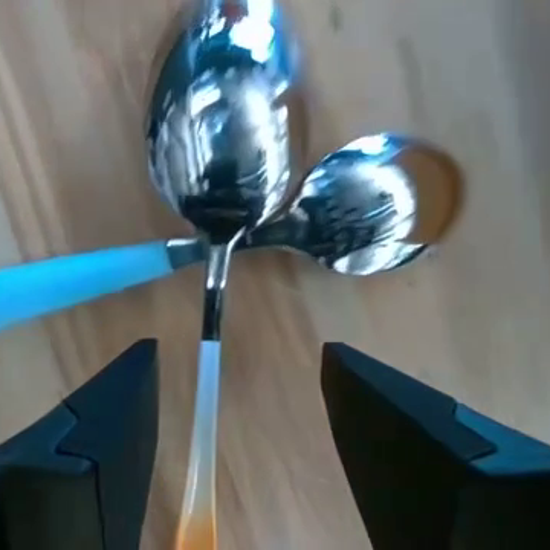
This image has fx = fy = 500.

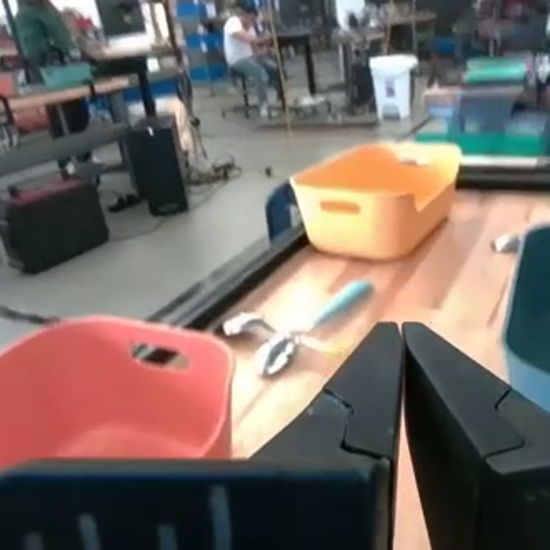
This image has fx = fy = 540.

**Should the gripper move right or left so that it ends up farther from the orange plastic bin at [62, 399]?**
right

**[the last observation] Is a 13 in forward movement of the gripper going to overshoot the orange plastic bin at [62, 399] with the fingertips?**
yes

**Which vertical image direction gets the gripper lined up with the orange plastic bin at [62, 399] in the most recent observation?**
down

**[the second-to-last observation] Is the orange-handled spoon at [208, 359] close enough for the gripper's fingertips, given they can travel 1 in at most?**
yes

